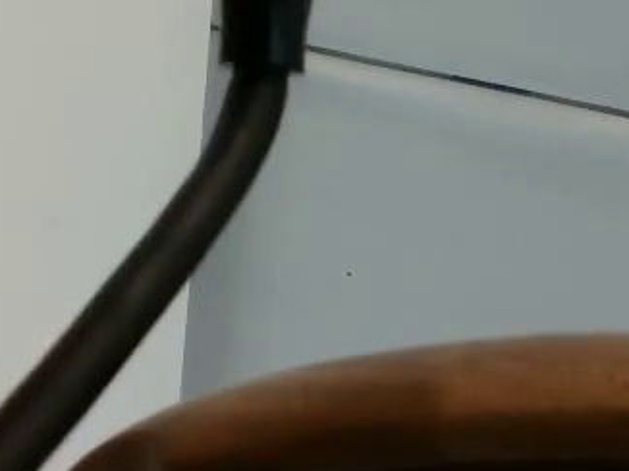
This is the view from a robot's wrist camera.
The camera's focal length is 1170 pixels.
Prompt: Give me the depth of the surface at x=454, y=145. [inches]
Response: 22.4 in.

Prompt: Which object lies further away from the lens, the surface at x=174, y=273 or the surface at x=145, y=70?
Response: The surface at x=145, y=70.

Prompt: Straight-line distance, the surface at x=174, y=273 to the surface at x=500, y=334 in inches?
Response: 18.9 in.

